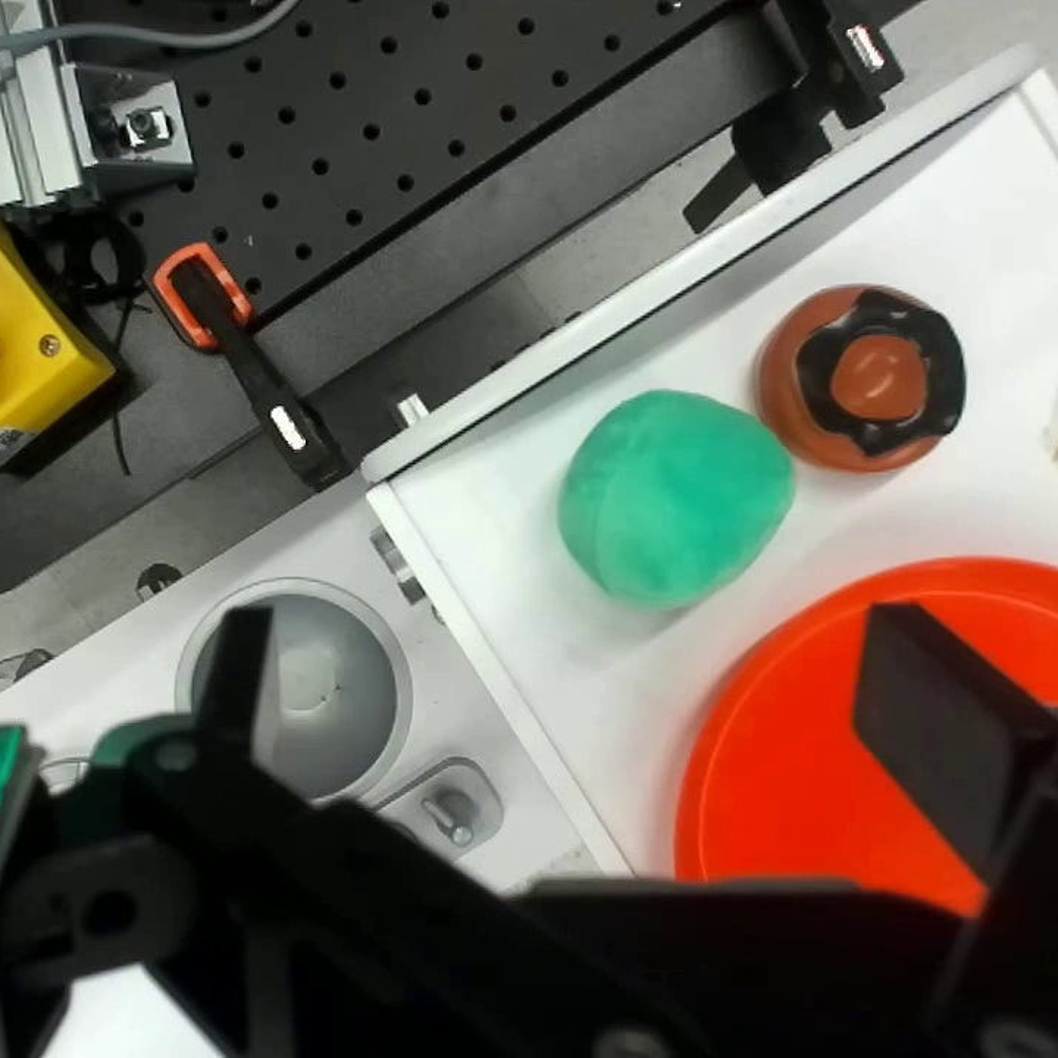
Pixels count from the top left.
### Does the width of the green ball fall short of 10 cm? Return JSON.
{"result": true}

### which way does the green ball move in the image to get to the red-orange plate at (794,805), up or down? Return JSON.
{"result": "down"}

